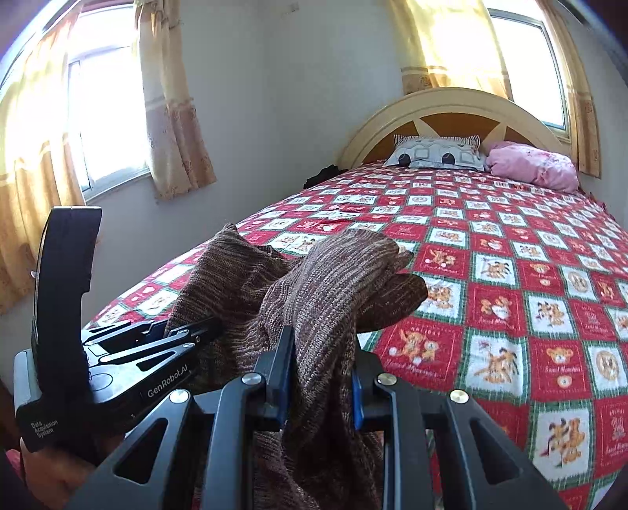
**i need the depth for the arched headboard @ (451, 106)**
about 44.7 in

**Guess how far the spot at pixel (349, 353) is from the lens.**
about 3.6 in

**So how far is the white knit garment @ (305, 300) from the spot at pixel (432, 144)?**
I don't see a white knit garment.

**What's the extra depth of the garment @ (325, 283) beyond the spot at pixel (335, 325)?**
about 0.8 in

